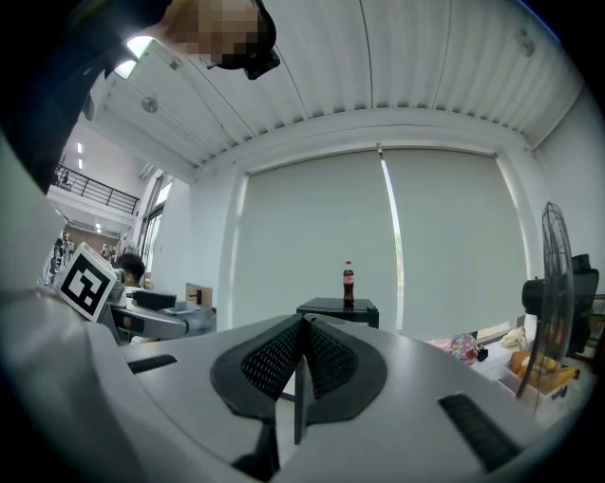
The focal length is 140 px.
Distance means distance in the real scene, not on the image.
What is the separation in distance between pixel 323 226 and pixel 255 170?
1.270m

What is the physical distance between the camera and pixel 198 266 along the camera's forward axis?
1.534 m

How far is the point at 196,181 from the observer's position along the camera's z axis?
2.078 meters

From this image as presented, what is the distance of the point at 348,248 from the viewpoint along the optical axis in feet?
4.019

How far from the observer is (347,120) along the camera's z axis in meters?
1.252

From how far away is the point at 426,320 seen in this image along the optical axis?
85.8 cm

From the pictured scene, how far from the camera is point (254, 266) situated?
58.66 inches

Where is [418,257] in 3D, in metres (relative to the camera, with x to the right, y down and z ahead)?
(0.971, 0.133, 1.004)

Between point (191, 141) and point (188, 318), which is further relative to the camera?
point (191, 141)

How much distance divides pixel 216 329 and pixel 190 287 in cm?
65.8

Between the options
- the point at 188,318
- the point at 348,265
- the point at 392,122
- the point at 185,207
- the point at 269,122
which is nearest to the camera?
the point at 348,265

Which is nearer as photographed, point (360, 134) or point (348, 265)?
point (348, 265)

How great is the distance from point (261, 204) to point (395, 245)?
1477 mm

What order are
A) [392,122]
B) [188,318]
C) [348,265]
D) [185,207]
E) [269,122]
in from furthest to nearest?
1. [185,207]
2. [269,122]
3. [392,122]
4. [188,318]
5. [348,265]

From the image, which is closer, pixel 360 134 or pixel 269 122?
pixel 360 134

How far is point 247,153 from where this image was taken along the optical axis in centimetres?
165.8

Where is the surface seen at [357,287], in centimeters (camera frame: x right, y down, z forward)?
(46.1, 38.2, 112.5)

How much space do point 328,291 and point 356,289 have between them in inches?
9.59

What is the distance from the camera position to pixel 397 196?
46.11 inches

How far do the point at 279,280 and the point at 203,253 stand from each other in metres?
1.019

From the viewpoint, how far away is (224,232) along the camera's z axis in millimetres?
1505

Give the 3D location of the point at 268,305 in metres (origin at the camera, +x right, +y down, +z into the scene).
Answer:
(-0.342, 0.633, 1.338)

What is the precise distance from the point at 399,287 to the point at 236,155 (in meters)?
2.416
